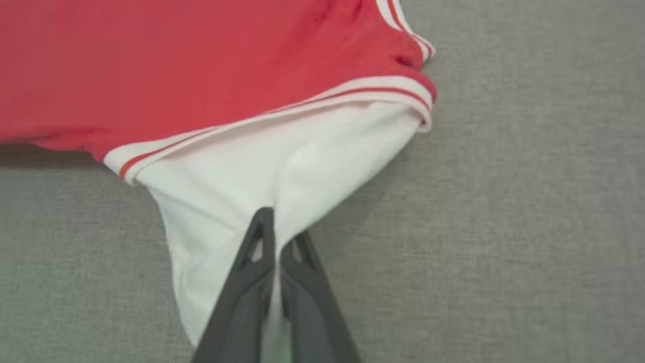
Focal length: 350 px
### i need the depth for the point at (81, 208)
Around 0.205 m

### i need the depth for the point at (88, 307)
Around 0.184 m

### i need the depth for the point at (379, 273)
Around 0.172 m

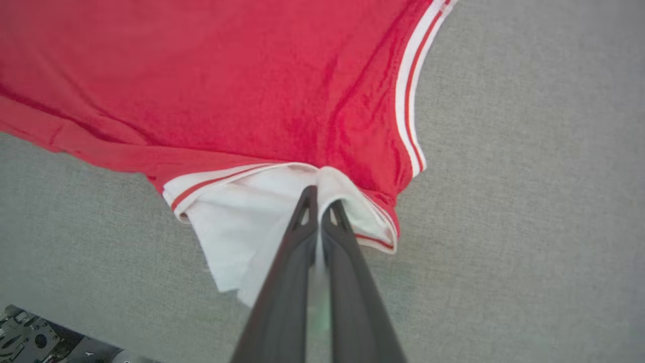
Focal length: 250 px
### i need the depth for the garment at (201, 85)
Around 0.190 m

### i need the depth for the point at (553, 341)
Around 0.182 m

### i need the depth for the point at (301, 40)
Around 0.192 m

